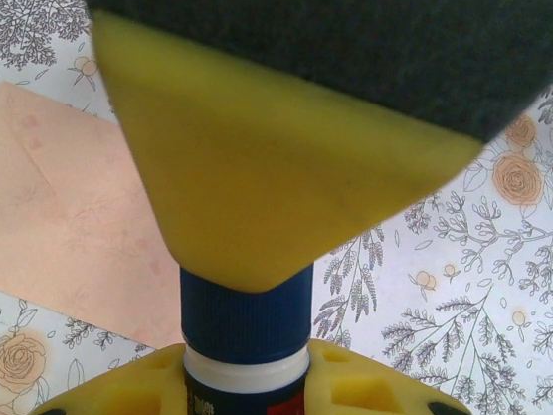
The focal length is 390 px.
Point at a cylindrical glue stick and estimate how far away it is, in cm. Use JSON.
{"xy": [247, 358], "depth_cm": 6.5}
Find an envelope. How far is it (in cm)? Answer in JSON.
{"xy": [37, 214], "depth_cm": 21.6}
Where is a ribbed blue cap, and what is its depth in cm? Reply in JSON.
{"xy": [231, 326], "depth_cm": 6.5}
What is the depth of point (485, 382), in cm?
23.4
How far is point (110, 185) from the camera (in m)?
0.225
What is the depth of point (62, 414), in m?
0.063
